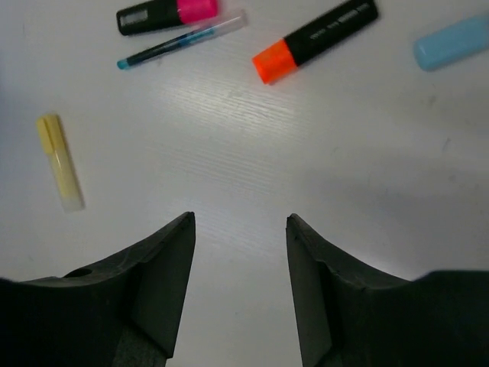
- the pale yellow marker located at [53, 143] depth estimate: 13.8 inches.
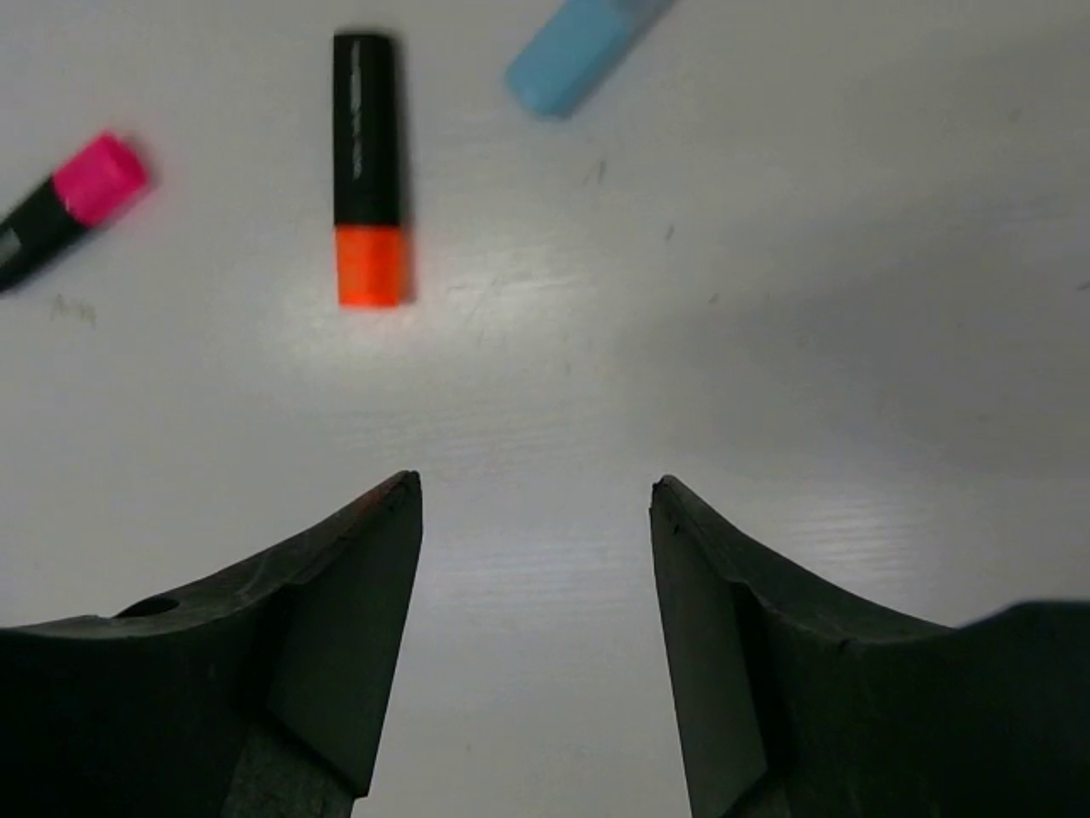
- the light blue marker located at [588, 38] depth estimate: 9.0 inches.
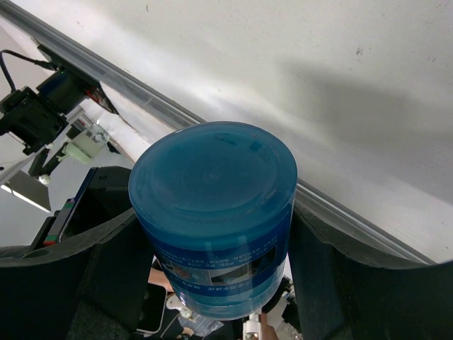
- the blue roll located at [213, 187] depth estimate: 4.0 inches.
